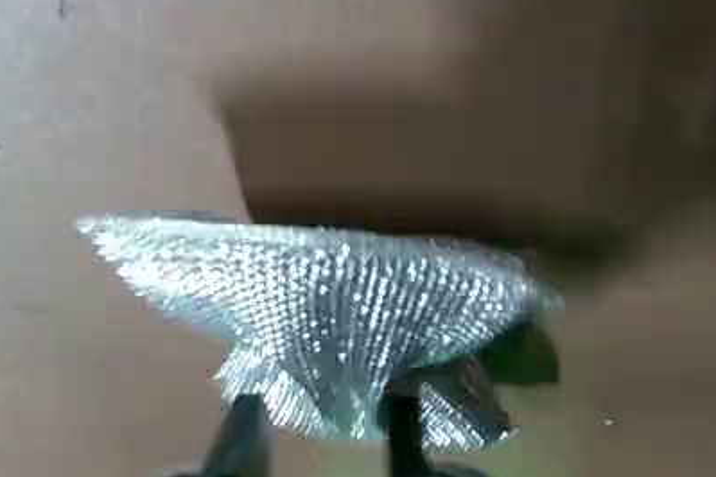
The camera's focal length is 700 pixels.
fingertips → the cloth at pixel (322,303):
4.4cm
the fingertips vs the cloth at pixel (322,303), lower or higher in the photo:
lower
